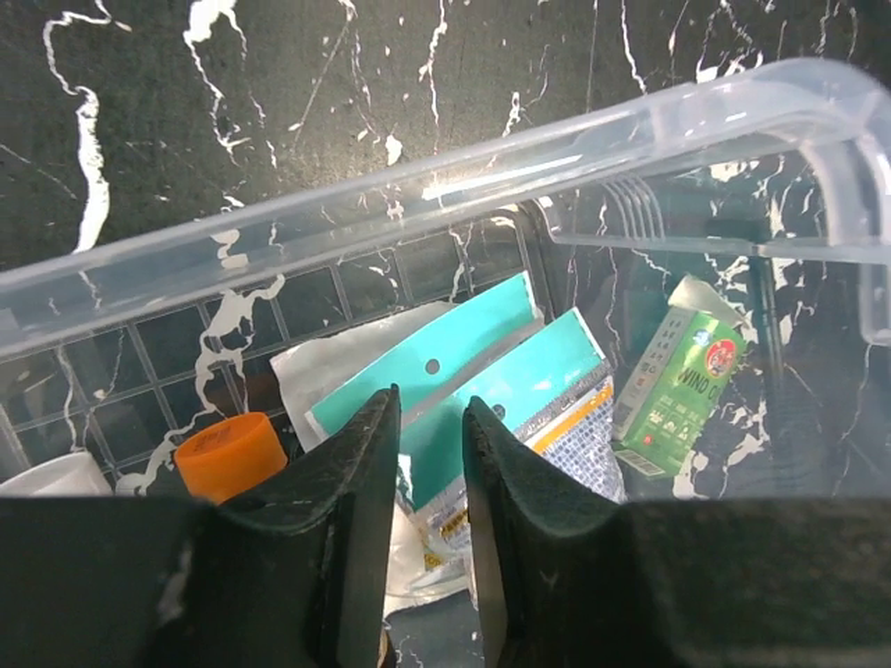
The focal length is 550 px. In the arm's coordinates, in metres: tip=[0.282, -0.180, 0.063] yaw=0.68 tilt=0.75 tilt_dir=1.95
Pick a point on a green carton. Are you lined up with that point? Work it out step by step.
Green carton: pixel (682, 375)
Where the gripper would land if it went straight down: (428, 407)
Gap right in the picture ≈ 0.102 m
Gap up in the picture ≈ -0.001 m
Picture right, in the arm's axes = (cos(yaw), sin(yaw)) = (cos(0.68), sin(0.68)) = (0.778, 0.629)
Picture up, in the arm's axes = (-sin(yaw), cos(yaw)) = (-0.629, 0.778)
Move = gap right × picture right + gap up × picture up = 0.102 × (0.778, 0.629) + (-0.001) × (-0.629, 0.778) = (0.080, 0.063) m
Target = tip + move = (0.282, -0.180) + (0.080, 0.063) = (0.362, -0.117) m
Distance to move = √(0.080² + 0.063²) = 0.102 m
Lined up (within 0.02 m)? 0.102 ≥ 0.02, so no
